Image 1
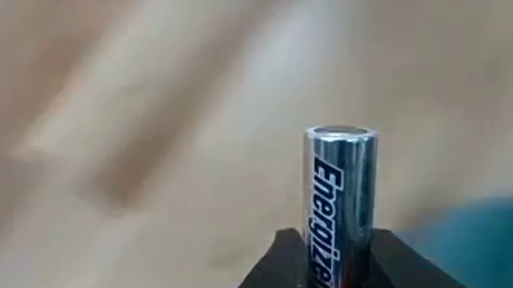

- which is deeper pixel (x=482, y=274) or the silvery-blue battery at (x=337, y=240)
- Pixel (x=482, y=274)
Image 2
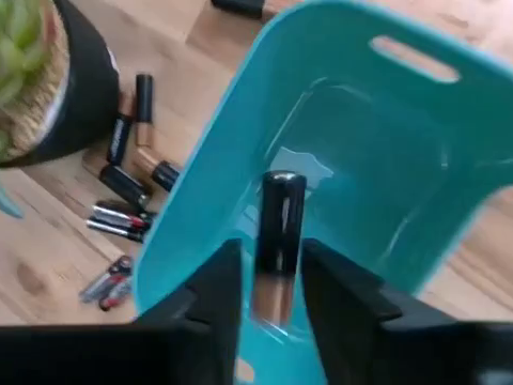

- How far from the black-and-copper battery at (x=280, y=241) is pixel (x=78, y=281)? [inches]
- 7.5 inches
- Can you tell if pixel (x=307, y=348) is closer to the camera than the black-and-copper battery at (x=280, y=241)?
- No
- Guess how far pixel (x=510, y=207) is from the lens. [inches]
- 6.7 inches
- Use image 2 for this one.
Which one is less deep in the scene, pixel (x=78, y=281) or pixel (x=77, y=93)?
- Pixel (x=77, y=93)
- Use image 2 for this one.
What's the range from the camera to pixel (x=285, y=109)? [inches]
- 7.2 inches
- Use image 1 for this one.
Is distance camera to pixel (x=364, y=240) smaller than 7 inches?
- Yes
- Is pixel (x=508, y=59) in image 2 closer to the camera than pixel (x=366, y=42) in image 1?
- Yes
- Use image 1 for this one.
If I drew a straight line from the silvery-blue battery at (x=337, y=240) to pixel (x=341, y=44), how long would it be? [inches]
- 5.2 inches
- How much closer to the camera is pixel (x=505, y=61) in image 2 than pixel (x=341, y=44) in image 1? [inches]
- 1.6 inches
